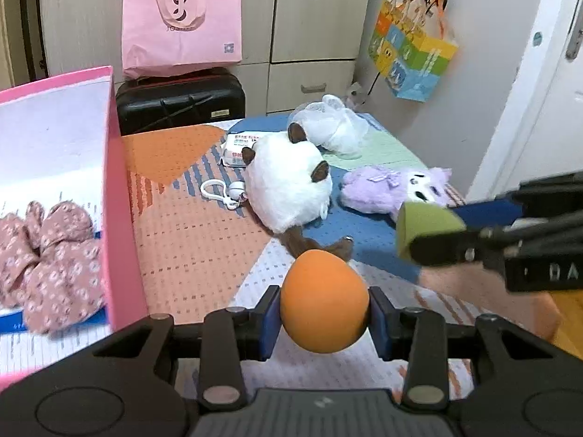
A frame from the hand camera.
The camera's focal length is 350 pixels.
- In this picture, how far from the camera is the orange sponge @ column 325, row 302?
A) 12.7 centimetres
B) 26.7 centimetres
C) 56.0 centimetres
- A) 12.7 centimetres
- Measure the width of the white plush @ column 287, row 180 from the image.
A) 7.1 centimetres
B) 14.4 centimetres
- A) 7.1 centimetres
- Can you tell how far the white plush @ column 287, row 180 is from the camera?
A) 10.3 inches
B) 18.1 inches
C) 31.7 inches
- A) 10.3 inches
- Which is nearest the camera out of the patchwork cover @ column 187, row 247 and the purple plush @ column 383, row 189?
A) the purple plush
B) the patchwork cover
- B) the patchwork cover
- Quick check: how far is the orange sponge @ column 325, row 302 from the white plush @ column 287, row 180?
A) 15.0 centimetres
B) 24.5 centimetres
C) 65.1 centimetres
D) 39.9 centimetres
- A) 15.0 centimetres
